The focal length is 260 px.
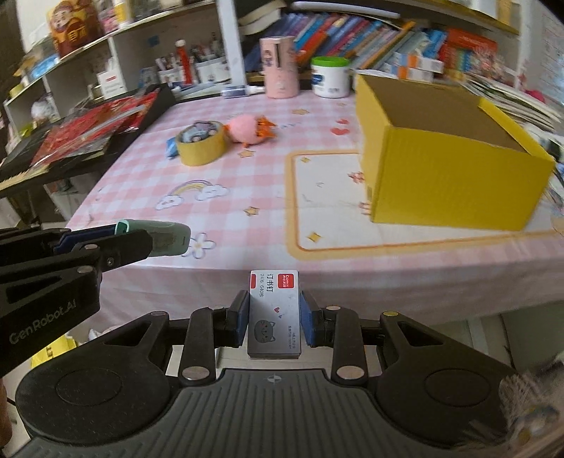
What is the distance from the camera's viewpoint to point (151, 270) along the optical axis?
0.274 meters

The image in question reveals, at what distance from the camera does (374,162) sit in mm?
258

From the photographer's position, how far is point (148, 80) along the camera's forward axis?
76.3 cm

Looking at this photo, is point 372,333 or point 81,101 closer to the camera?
point 372,333

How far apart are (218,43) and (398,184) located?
2.796 feet

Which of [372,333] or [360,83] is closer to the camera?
[372,333]

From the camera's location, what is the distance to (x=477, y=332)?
79.3 centimetres

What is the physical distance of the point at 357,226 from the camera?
28.3cm

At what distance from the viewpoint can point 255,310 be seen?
4.98 inches

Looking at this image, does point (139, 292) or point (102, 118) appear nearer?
point (139, 292)

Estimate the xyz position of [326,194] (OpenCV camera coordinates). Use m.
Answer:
(0.068, -0.050, 0.325)

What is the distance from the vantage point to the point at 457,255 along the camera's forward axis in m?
0.239

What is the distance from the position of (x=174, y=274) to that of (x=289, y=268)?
0.125 m

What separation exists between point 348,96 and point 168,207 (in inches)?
20.81

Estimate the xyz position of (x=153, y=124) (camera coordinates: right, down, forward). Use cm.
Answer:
(-31.0, -28.8, 59.6)

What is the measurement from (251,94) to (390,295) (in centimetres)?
62.1

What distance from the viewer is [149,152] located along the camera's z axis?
47.5 centimetres

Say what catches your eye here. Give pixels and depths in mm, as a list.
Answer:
- yellow box (455, 176): 215 mm
- tape roll (200, 148): 386 mm
